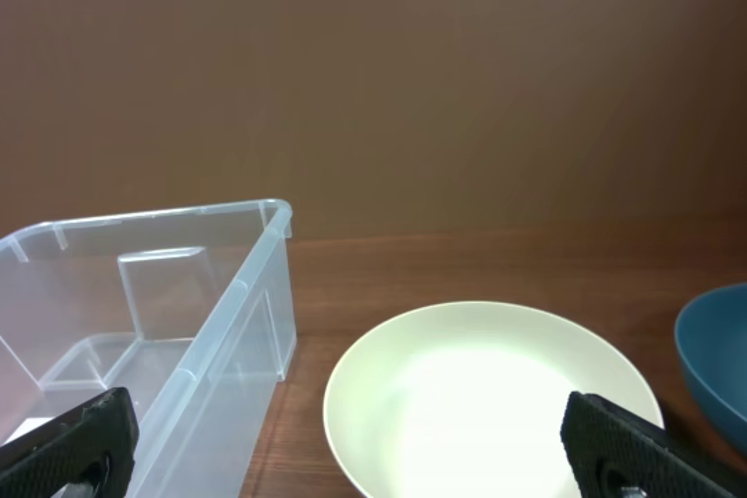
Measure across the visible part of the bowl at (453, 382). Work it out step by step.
Actual size ≈ 20.0 cm
Edges: (324, 399), (655, 399)
Size in pixels = 655 − 324 = 331 px
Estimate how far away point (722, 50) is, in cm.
48.3
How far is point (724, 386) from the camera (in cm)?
31.5
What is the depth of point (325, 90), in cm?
55.5
